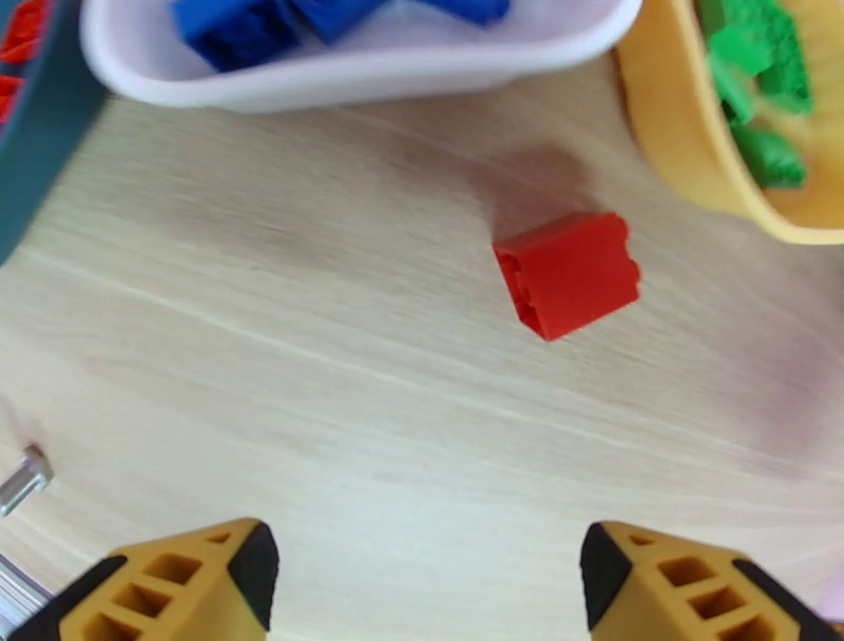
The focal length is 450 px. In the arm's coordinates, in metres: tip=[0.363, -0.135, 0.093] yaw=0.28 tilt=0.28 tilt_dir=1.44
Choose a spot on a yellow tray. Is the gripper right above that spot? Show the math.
Yellow tray: pixel (681, 130)
Where the gripper would land: (405, 404)
Error right in the picture ≈ 0.083 m
Error up in the picture ≈ 0.105 m
Picture right, in the arm's axes = (cos(yaw), sin(yaw)) = (cos(0.28), sin(0.28)) = (0.961, 0.276)
Picture up, in the arm's axes = (-sin(yaw), cos(yaw)) = (-0.276, 0.961)
Move = error right · picture right + error up · picture up = 0.083 · (0.961, 0.276) + 0.105 · (-0.276, 0.961) = (0.051, 0.124) m
New position = tip + move = (0.363, -0.135) + (0.051, 0.124) = (0.414, -0.011) m
Length of the move = √(0.051² + 0.124²) = 0.134 m
Lined up (within 0.02 m)? 0.134 ≥ 0.02, so no
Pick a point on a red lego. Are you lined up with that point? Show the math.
Red lego: pixel (570, 272)
Where the gripper would land: (405, 404)
Error right in the picture ≈ 0.050 m
Error up in the picture ≈ 0.055 m
Picture right, in the arm's axes = (cos(yaw), sin(yaw)) = (cos(0.28), sin(0.28)) = (0.961, 0.276)
Picture up, in the arm's axes = (-sin(yaw), cos(yaw)) = (-0.276, 0.961)
Move = error right · picture right + error up · picture up = 0.050 · (0.961, 0.276) + 0.055 · (-0.276, 0.961) = (0.033, 0.067) m
New position = tip + move = (0.363, -0.135) + (0.033, 0.067) = (0.396, -0.068) m
Length of the move = √(0.033² + 0.067²) = 0.075 m
Lined up (within 0.02 m)? 0.075 ≥ 0.02, so no
